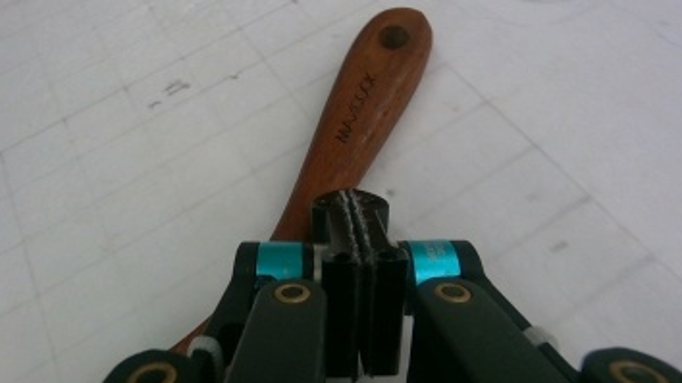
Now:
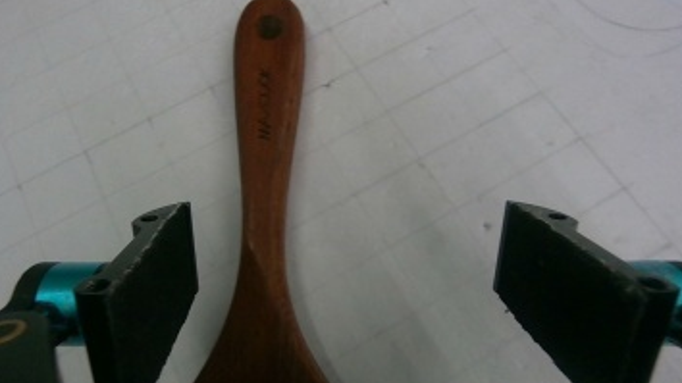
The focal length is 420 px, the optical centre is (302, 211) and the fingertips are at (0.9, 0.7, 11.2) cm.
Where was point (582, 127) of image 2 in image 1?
[488, 92]
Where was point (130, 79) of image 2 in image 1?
[51, 87]
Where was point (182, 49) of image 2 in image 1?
[103, 57]
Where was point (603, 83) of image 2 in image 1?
[508, 50]
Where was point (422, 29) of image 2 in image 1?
[329, 20]
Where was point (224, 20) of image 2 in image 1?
[144, 29]
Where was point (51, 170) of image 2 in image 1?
out of view
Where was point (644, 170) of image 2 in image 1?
[555, 126]
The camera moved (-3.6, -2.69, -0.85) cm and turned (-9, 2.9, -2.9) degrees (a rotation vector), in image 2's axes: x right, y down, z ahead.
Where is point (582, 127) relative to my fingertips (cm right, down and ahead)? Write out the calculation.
Match in image 1: (488, 92)
Lens distortion: small
With the camera's turn undone = (488, 92) rotated by (9, -2.9, 2.9) degrees = (480, 30)
Disparity in x = 480 - 582 = -102 px
Pixels from centre = 480 - 302 = 178 px
Depth = (focal length · move right - pixels from centre · move ahead) / disparity = (420 · (-3.6) - 178 · (-0.85)) / (-102) = (-1512 - (-151.3)) / (-102) = -1360.7 / (-102) = 13.3 cm
Right of the camera = (x - centre x) · depth / focal length = (582 - 302) · 13.3 / 420 = 8.9 cm
Down from the camera = (y - centre y) · depth / focal length = (127 - 211) · 13.3 / 420 = -2.7 cm
From the fingertips = (right, down, depth) - fingertips = (8.9, -2.7, 13.3) - (0.9, 0.7, 11.2) = (8.0, -3.4, 2.1) cm
Would closing now pinch that exact spot? no
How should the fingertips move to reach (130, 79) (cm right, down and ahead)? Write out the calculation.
Match in image 1: (51, 87)
Lens distortion: small
With the camera's turn undone = (51, 87) rotated by (9, -2.9, 2.9) degrees = (12, -9)
Disparity in x = 12 - 130 = -118 px
Pixels from centre = 12 - 302 = -290 px
Depth = (focal length · move right - pixels from centre · move ahead) / disparity = (420 · (-3.6) - (-290) · (-0.85)) / (-118) = (-1512 - 246.5) / (-118) = -1758.5 / (-118) = 14.9 cm
Right of the camera = (x - centre x) · depth / focal length = (130 - 302) · 14.9 / 420 = -6.1 cm
Down from the camera = (y - centre y) · depth / focal length = (79 - 211) · 14.9 / 420 = -4.7 cm
From the fingertips = (right, down, depth) - fingertips = (-6.1, -4.7, 14.9) - (0.9, 0.7, 11.2) = (-7.0, -5.4, 3.7) cm
Would closing now pinch that exact spot? no
